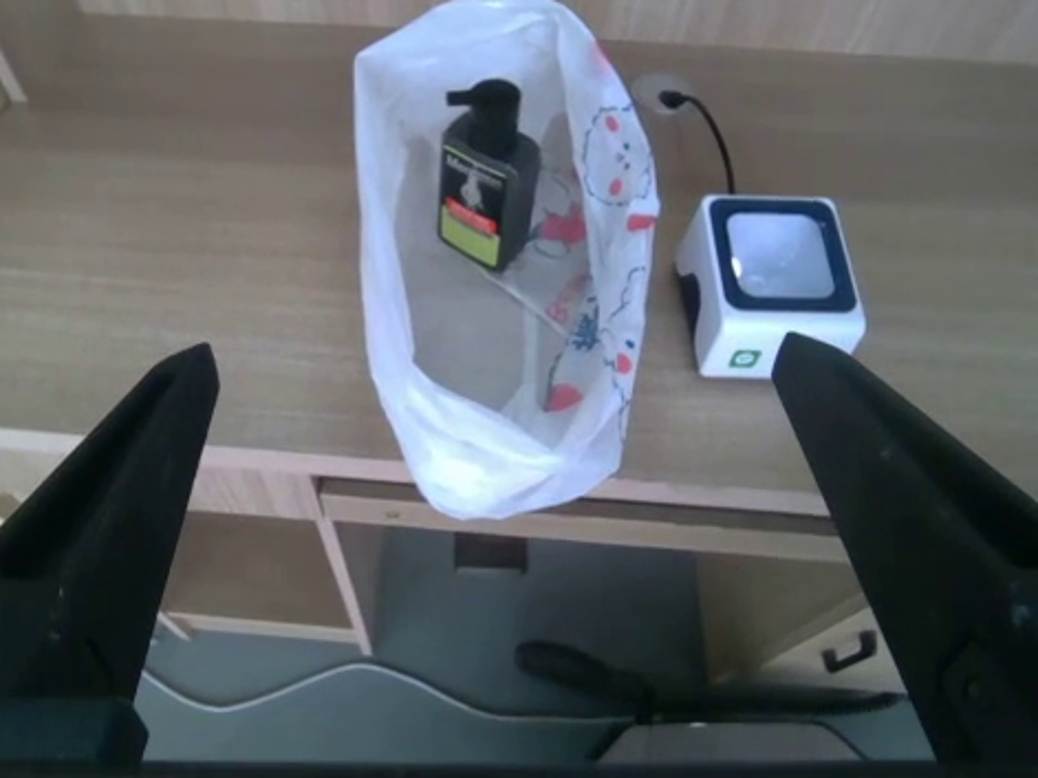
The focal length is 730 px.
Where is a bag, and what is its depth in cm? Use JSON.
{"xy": [492, 314], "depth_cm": 49.9}
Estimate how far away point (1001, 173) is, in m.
0.591
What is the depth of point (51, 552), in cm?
8.7
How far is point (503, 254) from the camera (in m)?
0.507
